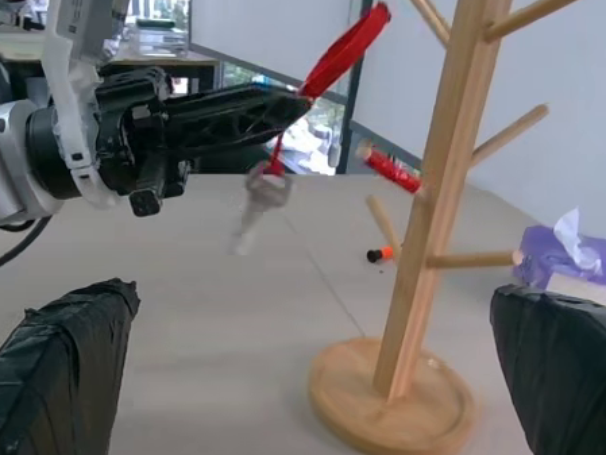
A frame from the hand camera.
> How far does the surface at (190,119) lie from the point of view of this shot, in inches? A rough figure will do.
Estimated at 11 inches.
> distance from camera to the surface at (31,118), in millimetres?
Roughly 273 millimetres from the viewpoint.
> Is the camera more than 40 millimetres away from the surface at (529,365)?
Yes.
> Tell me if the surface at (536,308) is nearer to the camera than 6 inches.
Yes.
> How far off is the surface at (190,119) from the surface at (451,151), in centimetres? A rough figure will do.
Around 15 centimetres, point to point.
